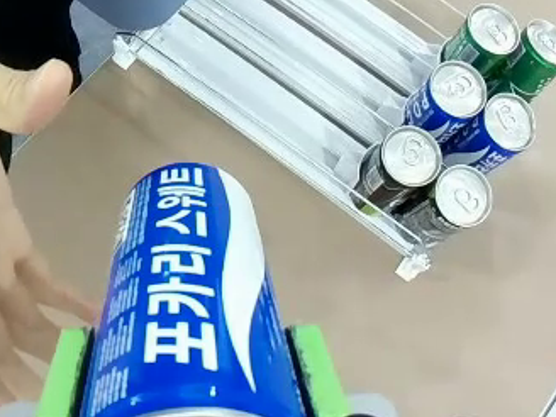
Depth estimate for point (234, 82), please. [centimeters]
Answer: About 61.7 centimeters.
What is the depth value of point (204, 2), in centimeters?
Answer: About 63.2 centimeters.
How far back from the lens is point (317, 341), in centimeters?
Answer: About 14.1 centimeters.
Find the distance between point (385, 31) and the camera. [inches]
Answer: About 25.7 inches.
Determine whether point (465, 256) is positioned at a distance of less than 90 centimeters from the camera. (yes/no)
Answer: Yes.
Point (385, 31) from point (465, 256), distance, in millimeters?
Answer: About 259 millimeters.
